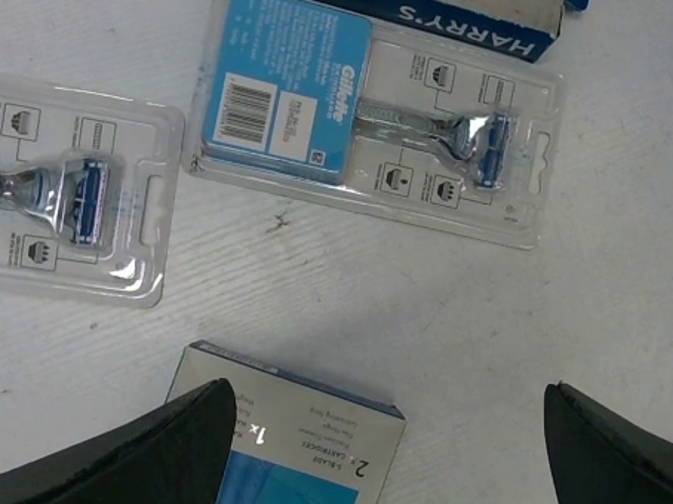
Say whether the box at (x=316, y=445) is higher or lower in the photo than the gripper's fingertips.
In the photo, the box at (x=316, y=445) appears lower than the gripper's fingertips.
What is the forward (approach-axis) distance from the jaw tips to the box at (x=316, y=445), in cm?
Roughly 5.0 cm.
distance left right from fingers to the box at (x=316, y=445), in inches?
1.6 in to the left or so.
